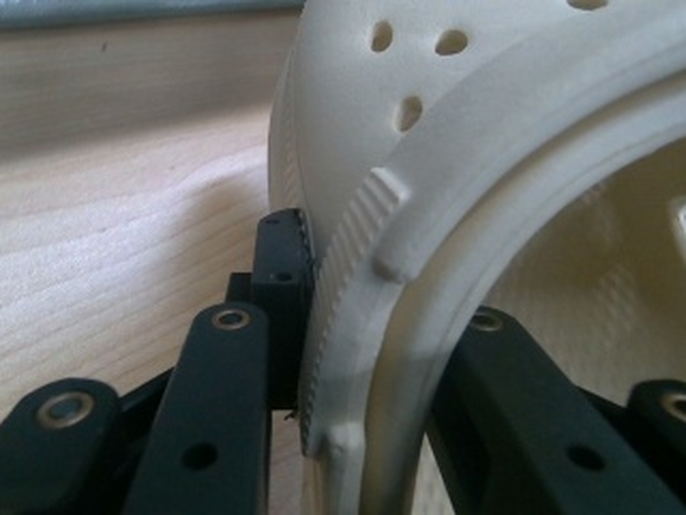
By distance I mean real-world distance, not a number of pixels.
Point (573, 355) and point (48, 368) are 17 cm apart.
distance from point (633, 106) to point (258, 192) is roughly 16 cm
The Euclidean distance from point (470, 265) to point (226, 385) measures 4 cm.
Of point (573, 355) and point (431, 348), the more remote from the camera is point (573, 355).
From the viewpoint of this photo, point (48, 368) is 15 cm away.
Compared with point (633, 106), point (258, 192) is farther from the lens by 14 cm.
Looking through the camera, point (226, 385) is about 6 cm away.
